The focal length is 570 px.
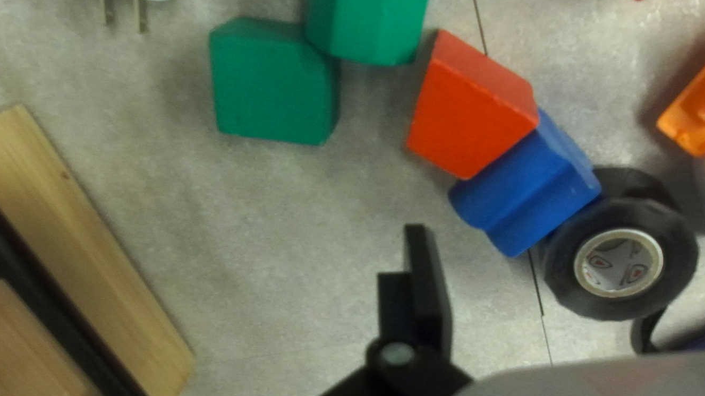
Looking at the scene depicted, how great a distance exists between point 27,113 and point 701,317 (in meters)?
0.31

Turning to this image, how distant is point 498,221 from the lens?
0.20 m

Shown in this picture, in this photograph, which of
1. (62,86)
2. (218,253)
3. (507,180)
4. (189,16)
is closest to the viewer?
(507,180)

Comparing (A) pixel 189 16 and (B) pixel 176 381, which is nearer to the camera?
(A) pixel 189 16

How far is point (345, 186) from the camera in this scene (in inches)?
9.73

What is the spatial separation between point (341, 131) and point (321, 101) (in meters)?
0.04

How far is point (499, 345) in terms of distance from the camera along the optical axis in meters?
0.28

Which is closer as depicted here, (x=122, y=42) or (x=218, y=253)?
(x=122, y=42)

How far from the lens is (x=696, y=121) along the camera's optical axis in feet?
0.64

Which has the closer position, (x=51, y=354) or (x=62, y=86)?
(x=51, y=354)

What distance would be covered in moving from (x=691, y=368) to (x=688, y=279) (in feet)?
0.50

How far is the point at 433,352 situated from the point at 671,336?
20.4 centimetres

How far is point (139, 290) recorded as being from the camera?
0.29 meters

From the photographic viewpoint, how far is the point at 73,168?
0.27 m

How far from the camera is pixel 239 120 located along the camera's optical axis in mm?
210

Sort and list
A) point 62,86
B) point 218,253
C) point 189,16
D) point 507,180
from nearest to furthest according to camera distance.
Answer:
point 507,180
point 189,16
point 62,86
point 218,253

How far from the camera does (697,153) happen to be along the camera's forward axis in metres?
0.20

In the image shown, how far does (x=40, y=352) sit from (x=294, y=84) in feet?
0.46

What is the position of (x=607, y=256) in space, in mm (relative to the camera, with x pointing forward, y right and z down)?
(210, 96, 22)

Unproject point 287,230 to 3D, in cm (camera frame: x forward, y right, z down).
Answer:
(26.4, -3.0, 1.5)

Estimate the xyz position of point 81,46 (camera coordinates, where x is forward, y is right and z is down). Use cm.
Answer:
(23.9, -10.8, -6.0)

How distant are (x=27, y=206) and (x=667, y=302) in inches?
10.10

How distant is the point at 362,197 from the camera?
0.25m
